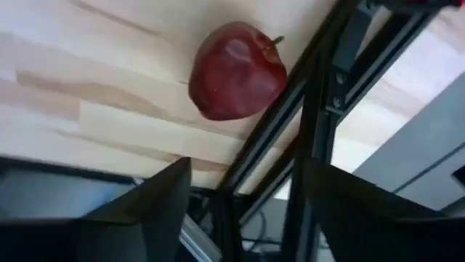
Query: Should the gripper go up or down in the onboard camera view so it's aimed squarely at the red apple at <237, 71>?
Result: Up, as the camera sees it.
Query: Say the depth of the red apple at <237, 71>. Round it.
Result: Depth: 6 in.
